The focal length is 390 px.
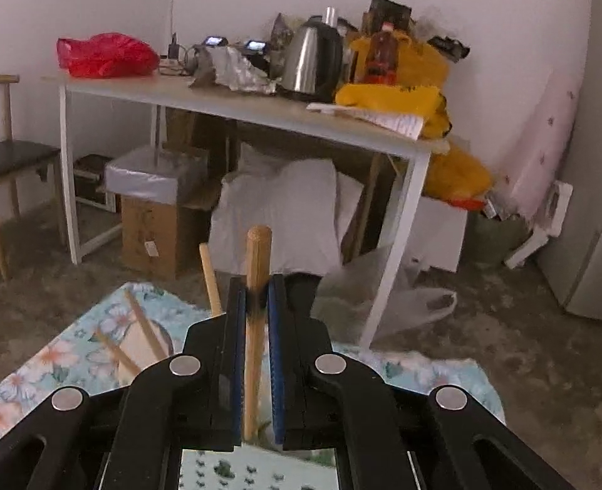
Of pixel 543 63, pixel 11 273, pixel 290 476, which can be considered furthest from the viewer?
pixel 543 63

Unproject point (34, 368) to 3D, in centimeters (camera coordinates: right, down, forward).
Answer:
(-28.8, 14.9, 33.8)

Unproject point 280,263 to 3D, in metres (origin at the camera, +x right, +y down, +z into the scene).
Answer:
(-0.080, 0.074, 1.506)

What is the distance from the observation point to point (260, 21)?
6.210 ft

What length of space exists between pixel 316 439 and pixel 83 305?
1.286 metres

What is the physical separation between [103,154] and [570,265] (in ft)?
8.272

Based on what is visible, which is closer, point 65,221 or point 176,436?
point 176,436

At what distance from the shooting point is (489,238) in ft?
5.547

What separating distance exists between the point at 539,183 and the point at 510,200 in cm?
19.5

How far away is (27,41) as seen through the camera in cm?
119.3

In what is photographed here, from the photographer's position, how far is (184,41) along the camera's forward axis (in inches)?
81.96

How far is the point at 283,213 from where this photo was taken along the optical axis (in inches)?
57.09

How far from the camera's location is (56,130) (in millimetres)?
1550

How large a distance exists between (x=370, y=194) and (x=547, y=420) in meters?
1.102

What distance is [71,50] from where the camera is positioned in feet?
2.936

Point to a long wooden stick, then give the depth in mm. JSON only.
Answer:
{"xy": [256, 304], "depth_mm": 118}

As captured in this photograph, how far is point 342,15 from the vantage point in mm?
1758

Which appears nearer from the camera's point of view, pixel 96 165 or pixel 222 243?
pixel 222 243
